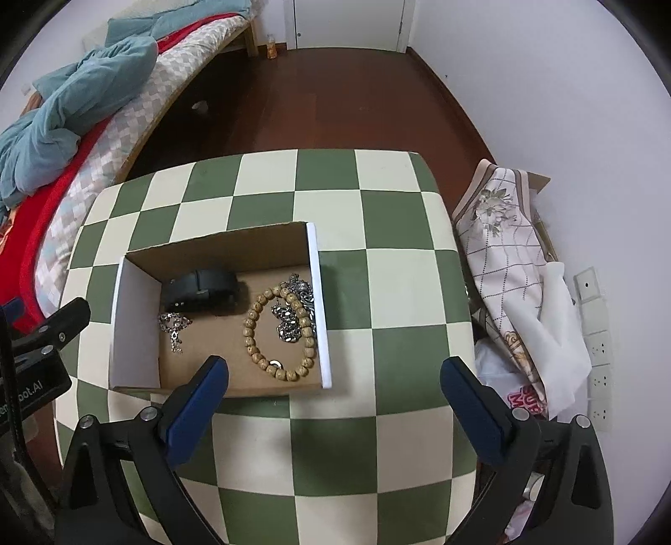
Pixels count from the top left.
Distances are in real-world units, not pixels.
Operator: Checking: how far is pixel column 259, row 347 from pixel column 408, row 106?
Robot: 138.3 cm
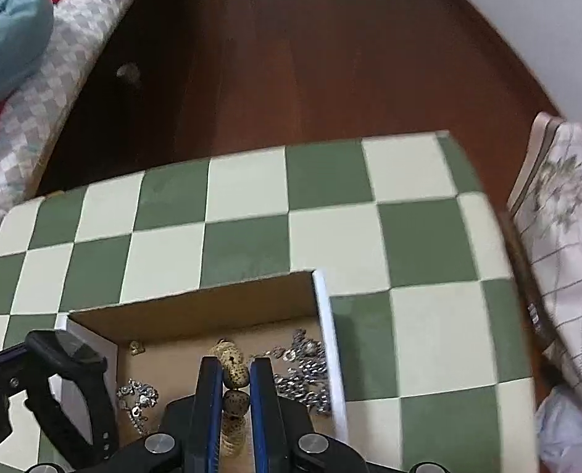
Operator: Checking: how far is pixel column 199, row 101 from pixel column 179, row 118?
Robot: 9.0 cm
